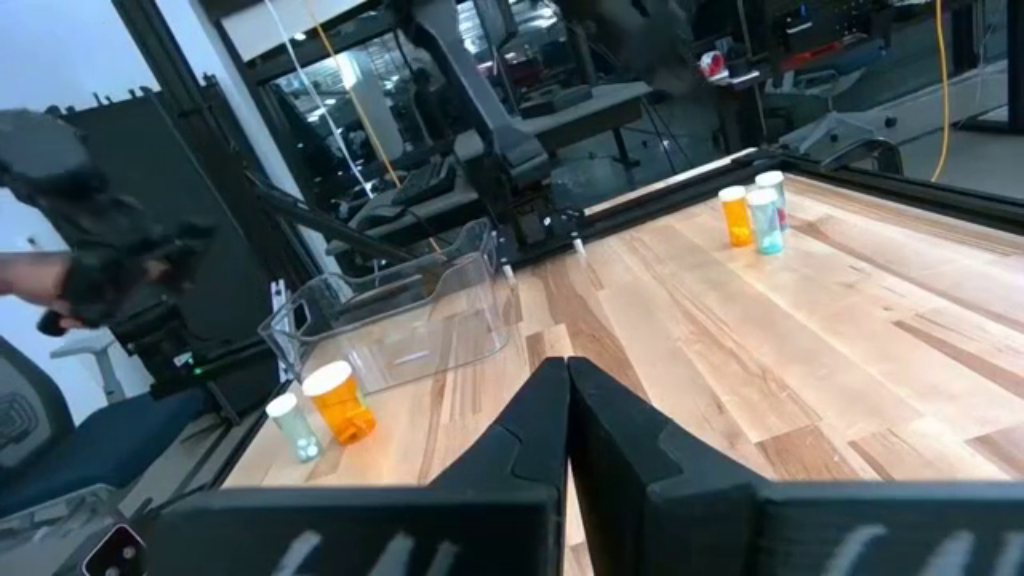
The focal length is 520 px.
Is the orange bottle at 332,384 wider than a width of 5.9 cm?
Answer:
nope
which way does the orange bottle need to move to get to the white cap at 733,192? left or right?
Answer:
right
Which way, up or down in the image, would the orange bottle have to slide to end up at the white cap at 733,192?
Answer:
up
